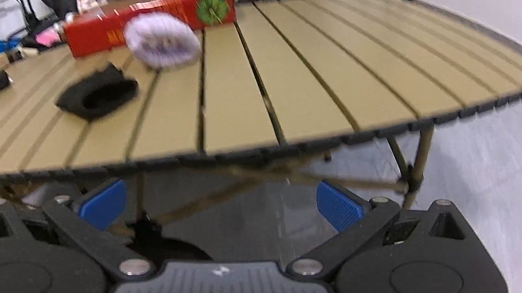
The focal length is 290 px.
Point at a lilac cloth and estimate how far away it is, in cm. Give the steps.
Position in the image: (161, 40)
Edge pixels: (127, 44), (194, 34)
Apparent span = √((194 - 127)² + (44 - 34)²) = 68 px
Actual span ≈ 8.9 cm
Depth = focal length × actual span / apparent span = 290 × 8.9 / 68 = 38.0 cm
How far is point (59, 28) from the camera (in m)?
0.766
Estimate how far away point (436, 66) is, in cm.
26.8
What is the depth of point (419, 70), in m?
0.267
